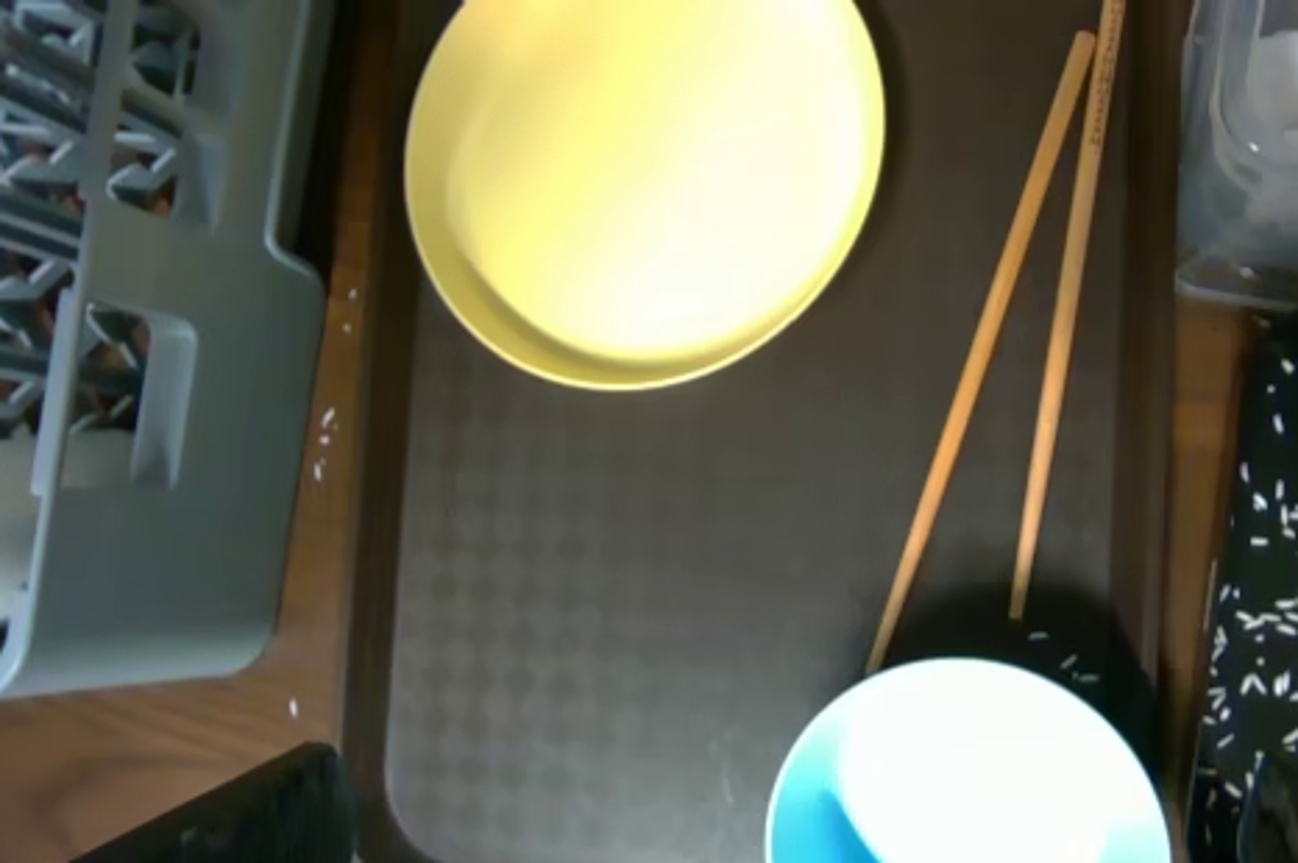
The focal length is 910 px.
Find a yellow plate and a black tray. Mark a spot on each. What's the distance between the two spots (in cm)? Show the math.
Yellow plate: at (642, 148), depth ≈ 34.8 cm
Black tray: at (630, 544), depth ≈ 34.4 cm
Difference across the image ≈ 15.2 cm
Depth difference = 34.8 - 34.4 = 0.4 cm
Distance = √(difference across the image² + depth difference²) = √(15.2² + 0.4²) = 15.2 cm
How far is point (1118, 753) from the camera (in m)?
0.27
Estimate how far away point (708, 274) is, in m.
0.34
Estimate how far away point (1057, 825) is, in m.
0.30
